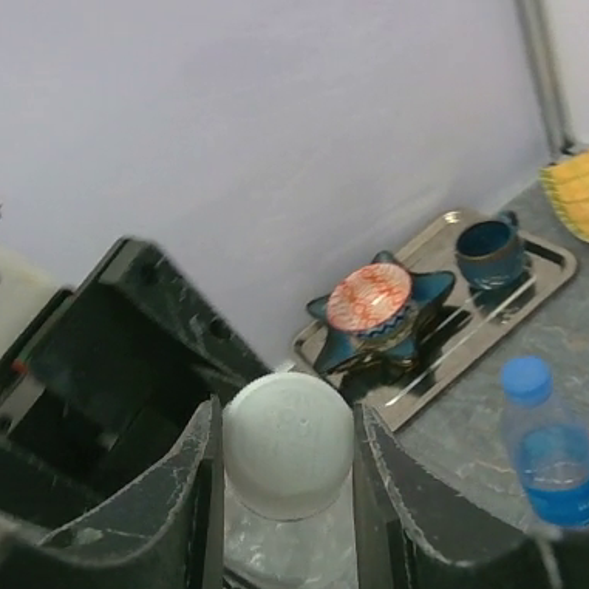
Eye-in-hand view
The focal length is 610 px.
How wide must the gripper open to fit around the blue cap at pixel <527, 381> in m? Just the number.
0.03
The dark blue cup less wide than 0.2 metres?
Yes
what depth is the patterned bowl at pixel <370, 309> at
In m, please. Just the number.
0.78
